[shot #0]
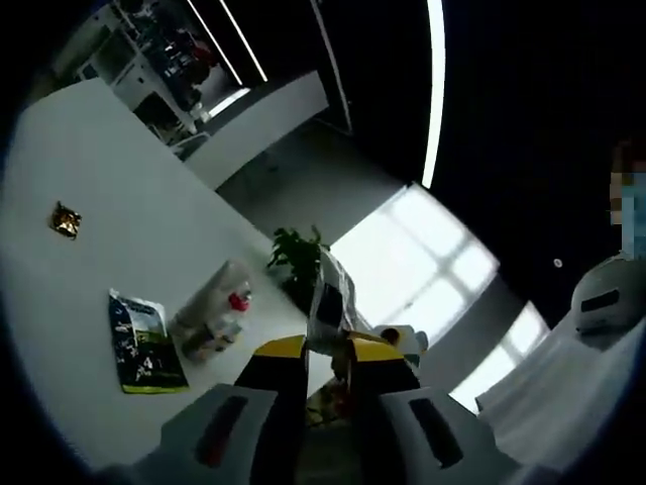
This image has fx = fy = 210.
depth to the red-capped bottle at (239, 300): 0.33 m
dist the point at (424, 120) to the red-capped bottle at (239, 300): 2.89 m
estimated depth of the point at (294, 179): 3.27 m
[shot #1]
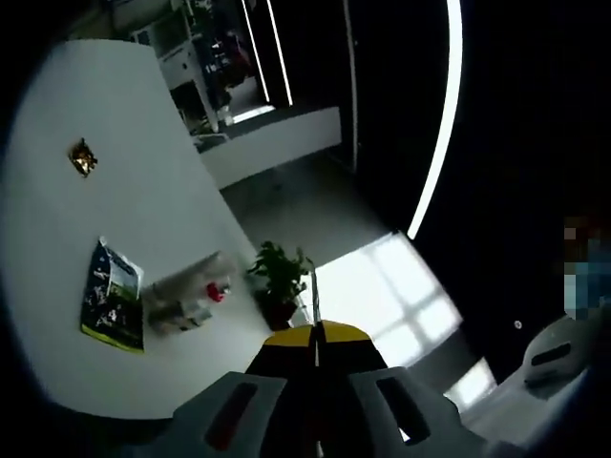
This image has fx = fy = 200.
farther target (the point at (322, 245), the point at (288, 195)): the point at (288, 195)
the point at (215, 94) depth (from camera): 2.27 m
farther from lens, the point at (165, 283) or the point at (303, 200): the point at (303, 200)
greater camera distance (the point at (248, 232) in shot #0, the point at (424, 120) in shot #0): the point at (424, 120) in shot #0
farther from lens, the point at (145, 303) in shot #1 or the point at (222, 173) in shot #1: the point at (222, 173) in shot #1
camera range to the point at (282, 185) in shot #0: 3.27 m
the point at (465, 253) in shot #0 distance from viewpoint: 2.30 m
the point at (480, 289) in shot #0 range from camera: 2.08 m
